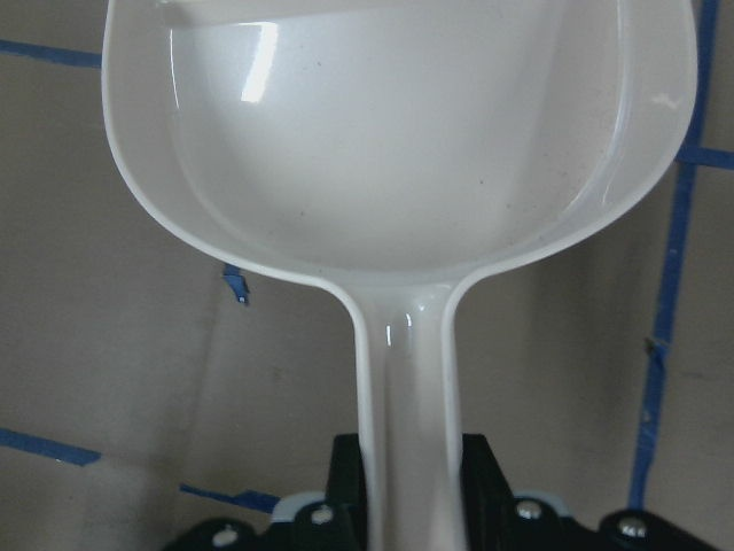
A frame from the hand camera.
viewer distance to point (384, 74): 235 mm.
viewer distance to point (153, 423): 299 mm.
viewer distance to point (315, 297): 294 mm.
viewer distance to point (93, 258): 310 mm.
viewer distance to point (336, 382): 289 mm.
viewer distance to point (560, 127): 219 mm.
